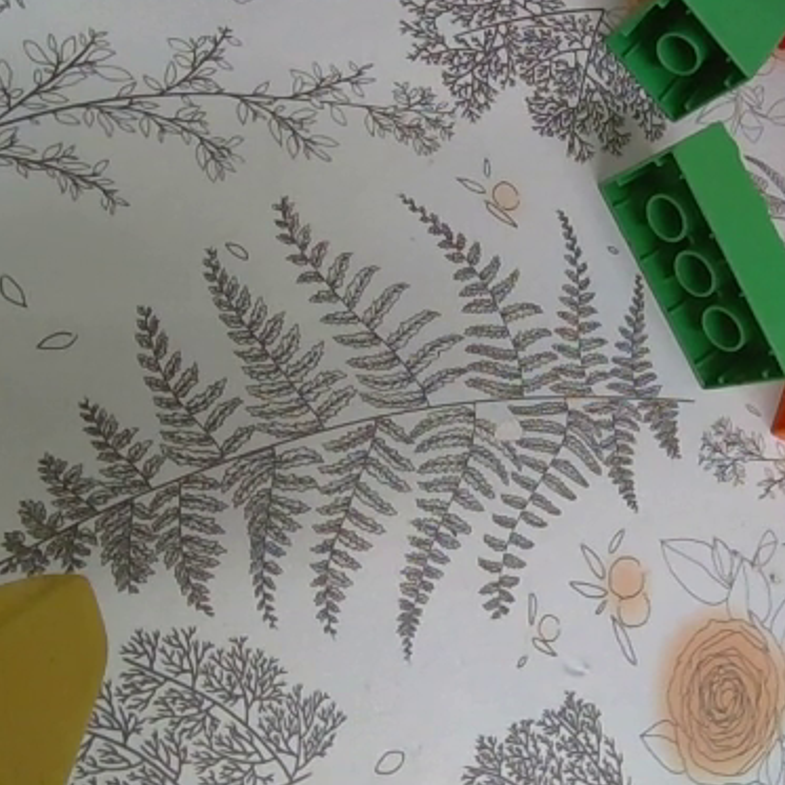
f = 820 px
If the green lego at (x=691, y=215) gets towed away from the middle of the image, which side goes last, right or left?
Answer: left
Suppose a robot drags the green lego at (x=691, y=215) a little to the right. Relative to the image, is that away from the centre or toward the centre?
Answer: away from the centre
